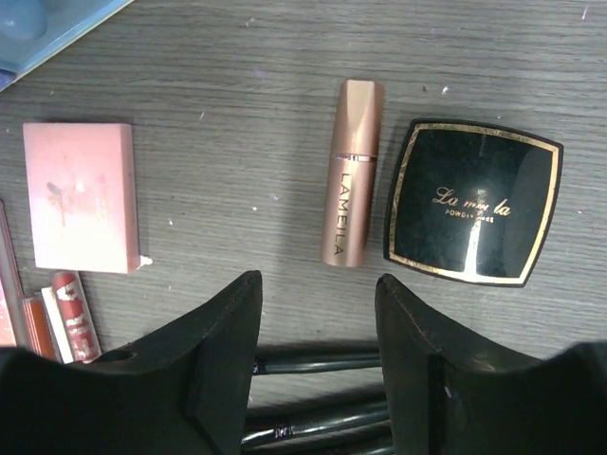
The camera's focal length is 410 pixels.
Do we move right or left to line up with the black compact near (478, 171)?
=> right
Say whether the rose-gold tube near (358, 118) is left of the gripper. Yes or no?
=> no
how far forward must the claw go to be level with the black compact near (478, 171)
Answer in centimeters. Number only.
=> 4.4
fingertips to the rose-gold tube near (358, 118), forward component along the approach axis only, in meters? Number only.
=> 0.065
